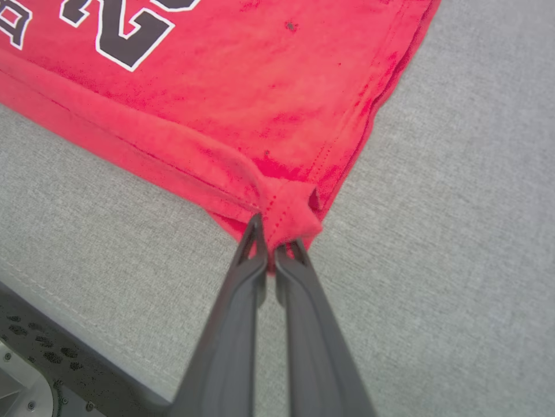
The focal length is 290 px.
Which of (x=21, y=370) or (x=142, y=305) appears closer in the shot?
(x=142, y=305)

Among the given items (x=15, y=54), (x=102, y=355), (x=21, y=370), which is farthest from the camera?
(x=21, y=370)

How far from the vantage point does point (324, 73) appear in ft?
0.592

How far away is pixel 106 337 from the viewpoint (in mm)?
151

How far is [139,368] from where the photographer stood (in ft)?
0.489

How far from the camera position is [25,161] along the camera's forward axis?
16.4cm

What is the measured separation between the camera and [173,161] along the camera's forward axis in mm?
156

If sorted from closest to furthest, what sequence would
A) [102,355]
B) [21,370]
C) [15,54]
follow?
[102,355]
[15,54]
[21,370]

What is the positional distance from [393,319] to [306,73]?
0.506ft

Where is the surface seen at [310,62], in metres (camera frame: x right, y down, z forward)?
(0.021, -0.094, 0.182)

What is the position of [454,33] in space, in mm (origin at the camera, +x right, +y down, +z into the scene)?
(129, -128, 206)

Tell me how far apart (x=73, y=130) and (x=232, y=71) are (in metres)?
0.106

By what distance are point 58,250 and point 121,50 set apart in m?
0.133

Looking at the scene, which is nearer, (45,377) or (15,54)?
(15,54)

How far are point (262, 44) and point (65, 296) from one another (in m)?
0.195

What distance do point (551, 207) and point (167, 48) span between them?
26.3 cm

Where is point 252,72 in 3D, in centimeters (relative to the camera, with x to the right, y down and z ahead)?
(-1.6, -8.6, 17.8)

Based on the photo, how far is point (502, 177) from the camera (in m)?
0.177

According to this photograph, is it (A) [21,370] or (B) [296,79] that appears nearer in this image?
(B) [296,79]

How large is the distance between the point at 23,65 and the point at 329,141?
7.82 inches

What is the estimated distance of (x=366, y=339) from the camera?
153 millimetres

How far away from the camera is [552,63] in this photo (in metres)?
0.211

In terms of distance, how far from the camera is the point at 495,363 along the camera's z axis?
154mm
